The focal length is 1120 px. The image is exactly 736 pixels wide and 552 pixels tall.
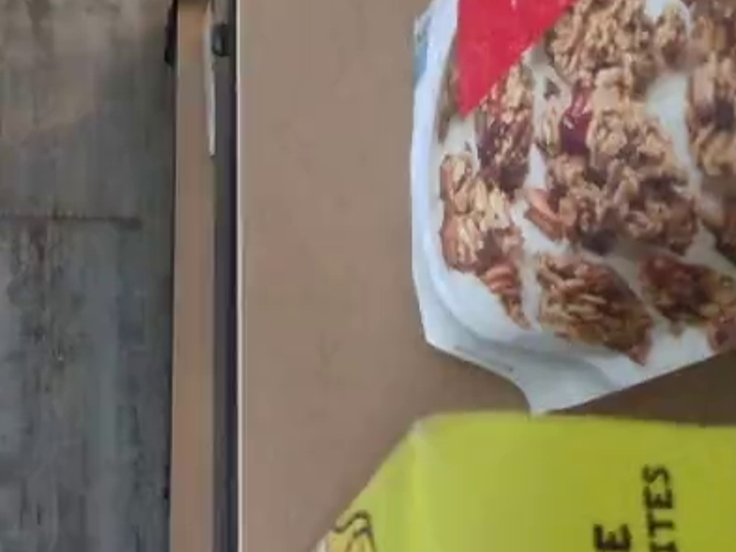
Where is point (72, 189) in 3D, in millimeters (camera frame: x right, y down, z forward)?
(-282, -82, 1072)

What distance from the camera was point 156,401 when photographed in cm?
100.9

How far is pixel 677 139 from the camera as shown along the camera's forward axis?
0.201 metres

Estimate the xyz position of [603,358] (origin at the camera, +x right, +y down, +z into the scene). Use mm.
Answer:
(52, 18, 250)

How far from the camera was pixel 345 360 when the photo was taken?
28.4 centimetres

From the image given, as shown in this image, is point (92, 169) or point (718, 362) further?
point (92, 169)

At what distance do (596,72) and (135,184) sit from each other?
911 mm

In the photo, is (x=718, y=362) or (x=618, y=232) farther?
(x=718, y=362)

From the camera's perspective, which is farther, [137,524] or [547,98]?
[137,524]

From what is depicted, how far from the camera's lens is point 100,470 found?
38.38 inches

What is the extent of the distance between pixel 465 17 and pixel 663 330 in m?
0.089

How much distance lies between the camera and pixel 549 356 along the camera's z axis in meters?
0.264

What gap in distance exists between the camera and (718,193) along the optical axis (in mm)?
196

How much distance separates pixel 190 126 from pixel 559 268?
0.838 meters

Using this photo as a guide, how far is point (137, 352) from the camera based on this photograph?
3.357 ft

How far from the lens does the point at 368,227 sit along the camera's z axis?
299mm

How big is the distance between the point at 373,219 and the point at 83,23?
92.1 centimetres

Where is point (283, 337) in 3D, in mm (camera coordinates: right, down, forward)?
(-21, 16, 284)

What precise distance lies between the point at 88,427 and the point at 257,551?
2.499 feet

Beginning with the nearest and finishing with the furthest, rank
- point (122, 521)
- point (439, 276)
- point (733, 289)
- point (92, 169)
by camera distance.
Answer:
point (733, 289) → point (439, 276) → point (122, 521) → point (92, 169)

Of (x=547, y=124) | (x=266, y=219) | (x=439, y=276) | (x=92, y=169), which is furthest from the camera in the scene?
(x=92, y=169)

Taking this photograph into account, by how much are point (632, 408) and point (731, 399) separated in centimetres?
2.7

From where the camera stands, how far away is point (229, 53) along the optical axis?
329 mm
